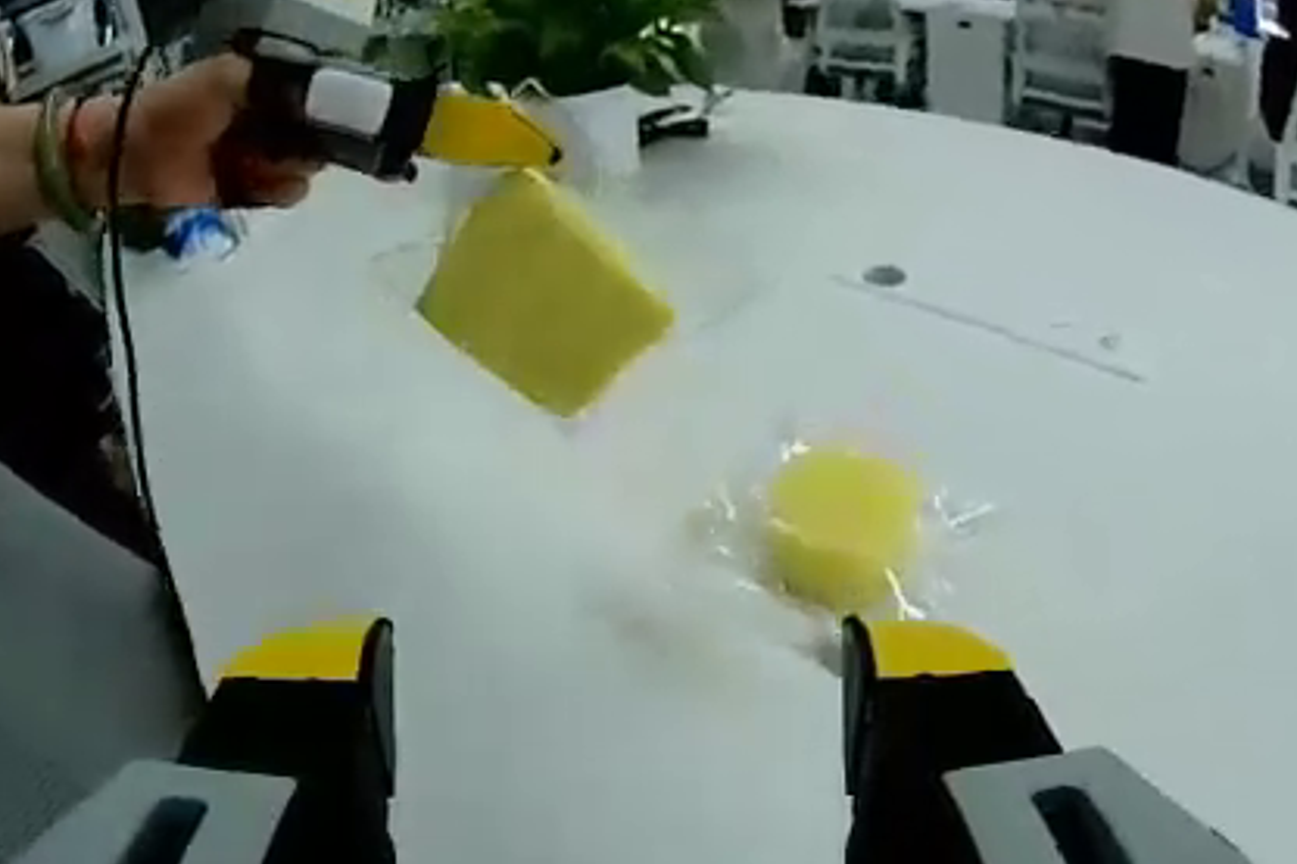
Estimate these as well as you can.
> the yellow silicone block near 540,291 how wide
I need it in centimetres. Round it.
9 centimetres
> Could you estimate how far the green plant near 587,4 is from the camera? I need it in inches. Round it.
29 inches
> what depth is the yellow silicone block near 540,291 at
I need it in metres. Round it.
0.26 metres
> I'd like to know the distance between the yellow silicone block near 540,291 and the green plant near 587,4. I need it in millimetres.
606 millimetres
